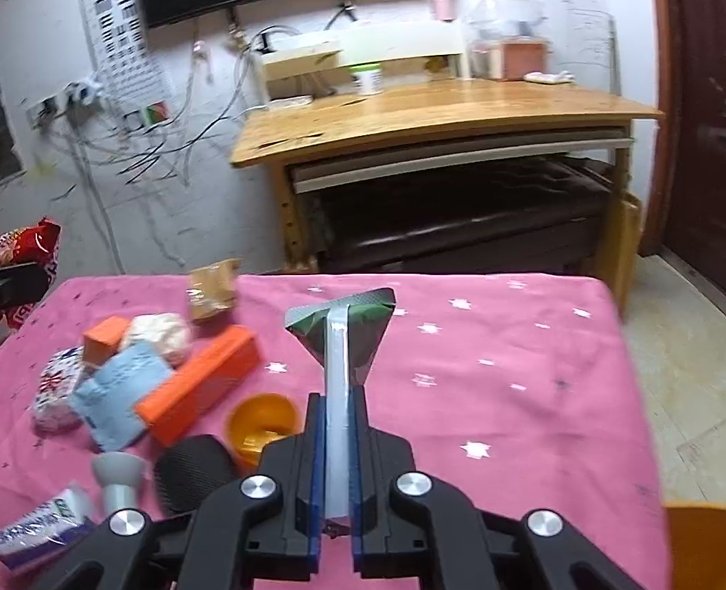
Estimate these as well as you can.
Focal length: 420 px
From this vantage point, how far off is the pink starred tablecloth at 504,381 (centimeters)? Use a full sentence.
The pink starred tablecloth at 504,381 has a depth from the camera of 23 centimeters.
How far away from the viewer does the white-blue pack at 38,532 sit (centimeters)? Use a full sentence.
In camera coordinates, the white-blue pack at 38,532 has a depth of 15 centimeters.
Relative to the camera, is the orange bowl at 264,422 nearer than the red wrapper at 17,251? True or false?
False.
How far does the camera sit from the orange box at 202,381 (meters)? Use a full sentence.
Relative to the camera, the orange box at 202,381 sits at a depth of 0.24 meters.
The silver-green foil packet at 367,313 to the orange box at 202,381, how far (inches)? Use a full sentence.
Going straight from the silver-green foil packet at 367,313 to the orange box at 202,381 covers 6 inches.
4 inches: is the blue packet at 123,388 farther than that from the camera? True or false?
True.
